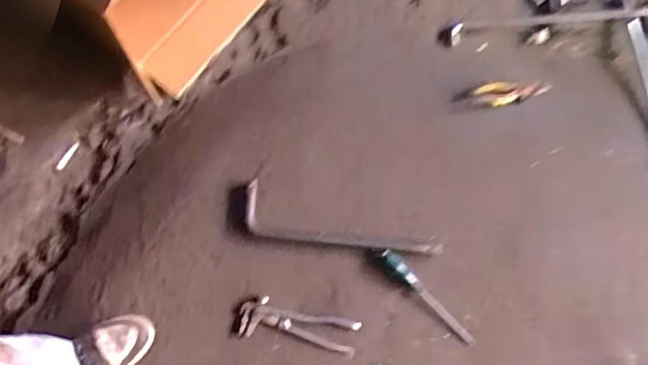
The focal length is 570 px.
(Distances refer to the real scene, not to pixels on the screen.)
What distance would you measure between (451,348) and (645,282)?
1.477 feet

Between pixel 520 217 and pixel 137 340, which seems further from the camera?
pixel 520 217

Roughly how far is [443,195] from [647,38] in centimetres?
69.8

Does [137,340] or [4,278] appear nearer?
[137,340]

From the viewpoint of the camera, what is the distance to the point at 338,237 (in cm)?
124.7

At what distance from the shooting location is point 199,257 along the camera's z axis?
1.224 m

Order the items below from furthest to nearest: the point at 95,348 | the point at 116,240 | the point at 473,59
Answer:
1. the point at 473,59
2. the point at 116,240
3. the point at 95,348

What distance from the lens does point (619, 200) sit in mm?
1256

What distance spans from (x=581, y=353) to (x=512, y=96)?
0.580 meters

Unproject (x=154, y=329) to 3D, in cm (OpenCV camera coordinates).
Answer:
(-33.7, 29.2, 114.1)

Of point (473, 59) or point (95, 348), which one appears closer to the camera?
point (95, 348)

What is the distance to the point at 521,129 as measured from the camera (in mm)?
1311

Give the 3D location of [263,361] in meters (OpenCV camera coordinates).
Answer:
(-0.123, 0.363, 1.171)

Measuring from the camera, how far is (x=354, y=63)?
4.622 feet

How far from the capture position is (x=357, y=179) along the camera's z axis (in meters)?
1.345

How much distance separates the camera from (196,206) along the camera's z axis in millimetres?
1246

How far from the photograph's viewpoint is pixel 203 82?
142.1cm

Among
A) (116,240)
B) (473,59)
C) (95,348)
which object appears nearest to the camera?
(95,348)

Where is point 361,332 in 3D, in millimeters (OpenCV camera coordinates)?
(79, 311, 1190)

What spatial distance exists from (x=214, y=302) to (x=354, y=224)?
344mm

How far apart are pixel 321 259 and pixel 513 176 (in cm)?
46.8

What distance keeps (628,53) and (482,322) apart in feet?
2.640

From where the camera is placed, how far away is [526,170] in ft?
4.199
